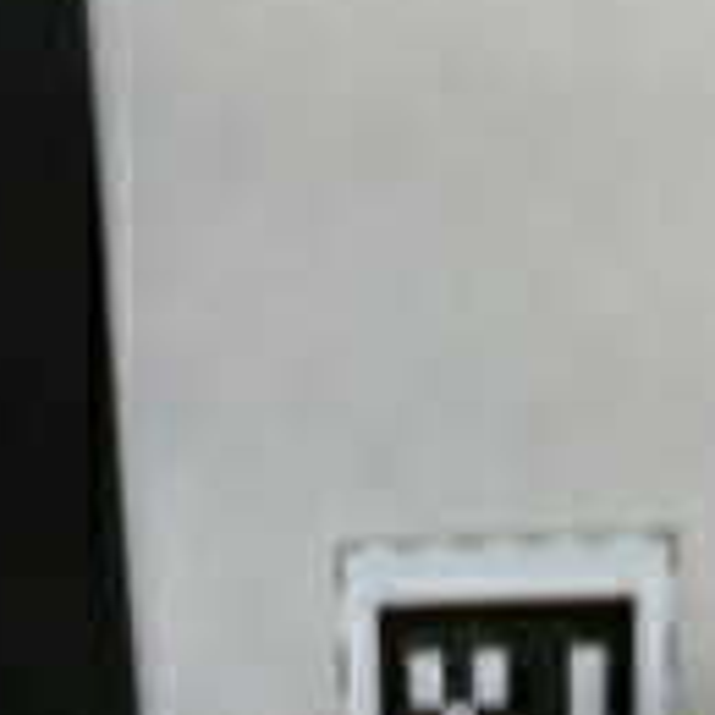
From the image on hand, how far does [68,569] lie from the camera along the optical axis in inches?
9.83

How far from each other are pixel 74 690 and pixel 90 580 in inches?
0.77

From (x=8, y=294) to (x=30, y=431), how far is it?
0.02 metres

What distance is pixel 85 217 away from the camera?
23.6 centimetres

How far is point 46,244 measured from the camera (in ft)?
0.78

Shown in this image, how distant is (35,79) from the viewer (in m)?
0.23

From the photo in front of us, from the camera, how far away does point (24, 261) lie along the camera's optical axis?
238mm

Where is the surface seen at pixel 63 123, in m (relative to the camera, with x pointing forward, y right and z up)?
(0.233, -0.075, 0.034)

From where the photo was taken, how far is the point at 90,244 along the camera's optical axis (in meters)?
0.24

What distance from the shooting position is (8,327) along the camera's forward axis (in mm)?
241

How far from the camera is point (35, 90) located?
0.23m

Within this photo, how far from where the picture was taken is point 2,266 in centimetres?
23.9

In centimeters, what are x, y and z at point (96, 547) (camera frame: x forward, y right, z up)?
(24.8, -7.1, -2.9)

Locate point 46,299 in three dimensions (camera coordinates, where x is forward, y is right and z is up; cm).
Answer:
(24.0, -8.1, 0.9)
